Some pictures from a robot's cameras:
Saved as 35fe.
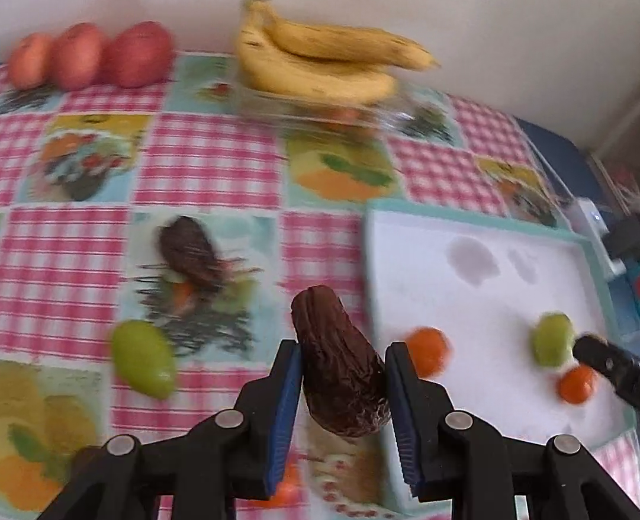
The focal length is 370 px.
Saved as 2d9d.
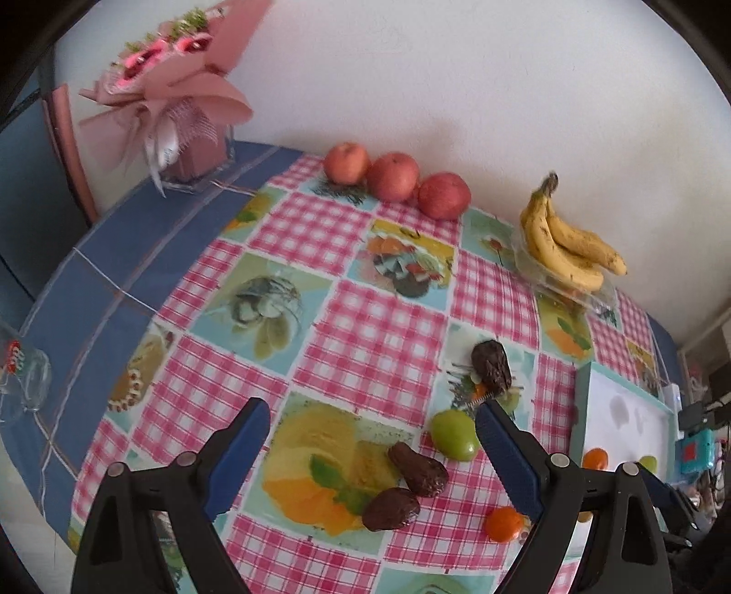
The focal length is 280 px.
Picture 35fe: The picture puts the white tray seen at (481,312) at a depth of 29 cm.
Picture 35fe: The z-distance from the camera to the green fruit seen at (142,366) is 18 cm.
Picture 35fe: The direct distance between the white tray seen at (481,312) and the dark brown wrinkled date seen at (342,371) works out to 22 cm.
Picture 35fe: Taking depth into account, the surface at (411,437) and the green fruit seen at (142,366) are 17 cm apart.
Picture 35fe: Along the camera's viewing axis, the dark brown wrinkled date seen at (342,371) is 11 cm out.
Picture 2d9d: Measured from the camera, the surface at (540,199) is 29 cm away.
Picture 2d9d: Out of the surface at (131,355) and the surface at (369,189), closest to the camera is the surface at (131,355).
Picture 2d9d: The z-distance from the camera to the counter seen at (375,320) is 28 cm.
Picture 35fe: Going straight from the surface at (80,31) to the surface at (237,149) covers 24 cm.
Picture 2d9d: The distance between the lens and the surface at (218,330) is 24 cm.
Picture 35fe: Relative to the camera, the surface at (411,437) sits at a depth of 7 cm.
